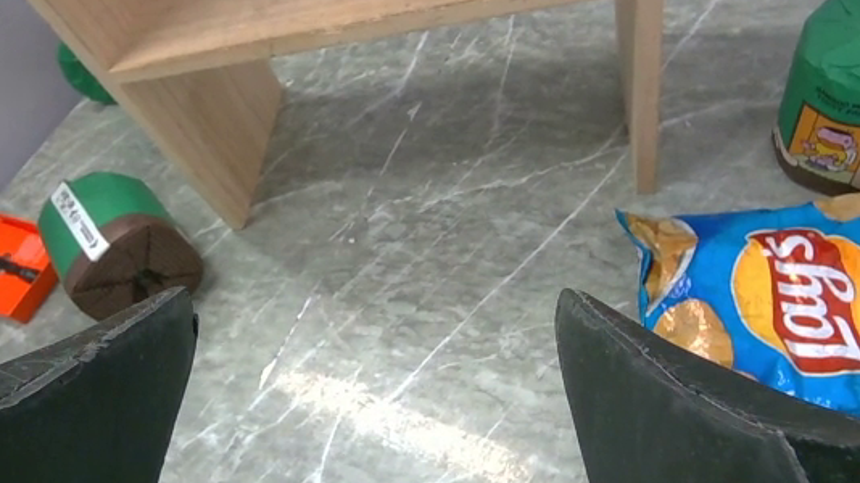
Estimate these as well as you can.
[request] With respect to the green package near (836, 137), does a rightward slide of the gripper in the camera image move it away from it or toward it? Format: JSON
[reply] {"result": "toward it"}
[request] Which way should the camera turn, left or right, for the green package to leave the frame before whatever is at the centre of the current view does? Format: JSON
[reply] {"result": "left"}
